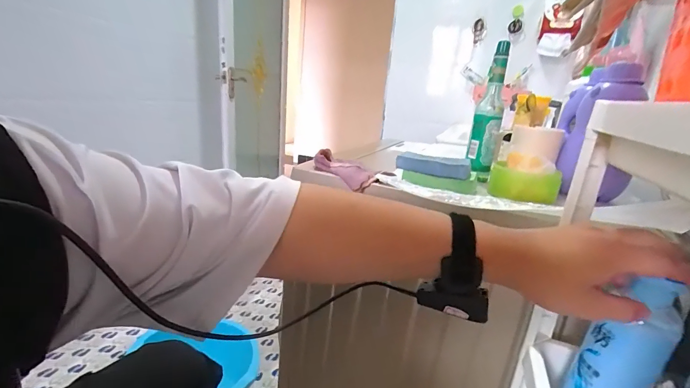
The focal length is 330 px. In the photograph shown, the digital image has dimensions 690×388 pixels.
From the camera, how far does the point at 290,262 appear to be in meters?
0.321

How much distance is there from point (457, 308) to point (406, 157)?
0.256 metres

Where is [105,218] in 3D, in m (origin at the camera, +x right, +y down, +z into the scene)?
(-0.167, 0.017, 0.233)

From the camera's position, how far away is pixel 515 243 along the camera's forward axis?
0.969ft

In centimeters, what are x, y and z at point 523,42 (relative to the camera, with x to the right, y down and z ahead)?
(82.5, -70.1, 154.7)

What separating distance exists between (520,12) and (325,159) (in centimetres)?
147.8

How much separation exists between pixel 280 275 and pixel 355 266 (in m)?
0.075

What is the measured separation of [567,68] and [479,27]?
0.426m

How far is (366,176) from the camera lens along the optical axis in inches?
21.10

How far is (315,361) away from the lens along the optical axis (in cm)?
87.1

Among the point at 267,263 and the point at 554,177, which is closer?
the point at 267,263

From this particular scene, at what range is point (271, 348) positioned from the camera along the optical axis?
4.282 ft

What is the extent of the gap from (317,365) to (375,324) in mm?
192

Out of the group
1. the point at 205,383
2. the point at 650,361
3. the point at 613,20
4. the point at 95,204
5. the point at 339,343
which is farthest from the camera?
the point at 339,343

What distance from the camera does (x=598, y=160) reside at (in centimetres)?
36.6

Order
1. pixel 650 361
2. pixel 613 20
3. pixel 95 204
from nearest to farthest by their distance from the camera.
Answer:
pixel 95 204, pixel 613 20, pixel 650 361

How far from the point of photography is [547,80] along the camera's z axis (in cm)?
148.4

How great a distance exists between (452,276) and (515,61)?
63.05 inches

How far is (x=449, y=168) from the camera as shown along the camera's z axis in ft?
1.656

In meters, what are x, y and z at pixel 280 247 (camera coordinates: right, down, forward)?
(-0.060, 0.050, 0.311)

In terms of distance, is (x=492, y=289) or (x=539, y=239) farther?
(x=492, y=289)

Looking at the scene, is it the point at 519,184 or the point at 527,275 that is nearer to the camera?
the point at 527,275

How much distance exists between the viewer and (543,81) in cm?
149.0
